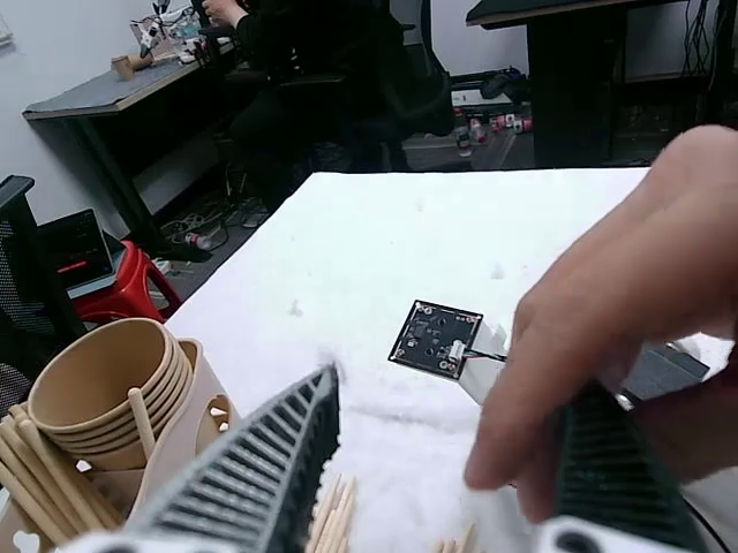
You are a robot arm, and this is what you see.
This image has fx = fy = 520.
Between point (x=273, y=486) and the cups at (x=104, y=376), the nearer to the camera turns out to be point (x=273, y=486).
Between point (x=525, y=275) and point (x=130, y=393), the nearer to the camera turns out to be point (x=130, y=393).
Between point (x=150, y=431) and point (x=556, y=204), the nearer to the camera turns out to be point (x=150, y=431).
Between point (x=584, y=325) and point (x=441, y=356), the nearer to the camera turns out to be point (x=584, y=325).
